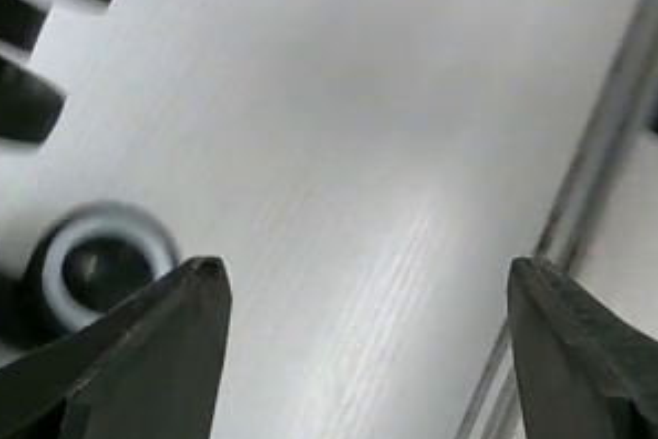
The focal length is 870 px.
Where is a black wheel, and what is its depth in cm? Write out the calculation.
Position in the image: (109, 249)
Edge pixels: (25, 305), (155, 219)
Span in pixels = √((155 − 25)² + (305 − 219)²) = 156 px
True span ≈ 5.5 cm
Distance = focal length × true span ÷ span in pixels = 870 × 5.5 ÷ 156 = 30.7 cm
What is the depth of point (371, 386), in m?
0.396
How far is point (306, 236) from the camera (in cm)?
39.4
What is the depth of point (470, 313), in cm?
42.5
